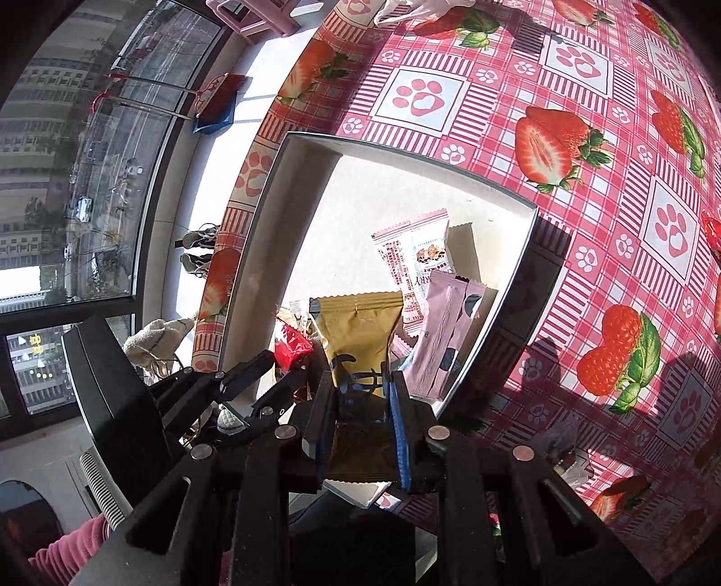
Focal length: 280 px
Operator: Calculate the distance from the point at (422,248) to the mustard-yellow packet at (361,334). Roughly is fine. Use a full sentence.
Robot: The estimated distance from the mustard-yellow packet at (361,334) to the point at (422,248) is 104 mm.
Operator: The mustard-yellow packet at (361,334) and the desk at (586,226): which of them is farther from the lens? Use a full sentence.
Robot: Between the mustard-yellow packet at (361,334) and the desk at (586,226), the one lying at greater depth is the desk.
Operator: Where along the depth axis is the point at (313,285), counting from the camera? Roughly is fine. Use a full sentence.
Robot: The camera sees the point at (313,285) at a depth of 253 mm.
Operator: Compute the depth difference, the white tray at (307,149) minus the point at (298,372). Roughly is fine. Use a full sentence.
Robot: Along the optical axis, the white tray at (307,149) is offset behind the point at (298,372) by 33 mm.
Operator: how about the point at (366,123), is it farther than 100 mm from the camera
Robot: yes
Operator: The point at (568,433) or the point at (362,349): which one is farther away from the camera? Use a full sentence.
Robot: Of the point at (568,433) and the point at (362,349), the camera is farther from the point at (568,433).
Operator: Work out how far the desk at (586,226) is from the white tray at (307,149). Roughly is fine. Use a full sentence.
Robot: As the crow flies, the desk at (586,226) to the white tray at (307,149) is 253 mm.
